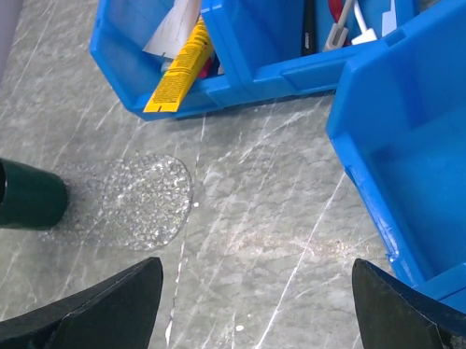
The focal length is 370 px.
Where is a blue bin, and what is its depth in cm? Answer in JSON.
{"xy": [444, 120], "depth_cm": 30.2}
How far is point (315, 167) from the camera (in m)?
0.351
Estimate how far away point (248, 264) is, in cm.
36.0
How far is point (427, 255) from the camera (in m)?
0.286
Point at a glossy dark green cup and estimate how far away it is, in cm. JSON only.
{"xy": [25, 196], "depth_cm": 44.7}
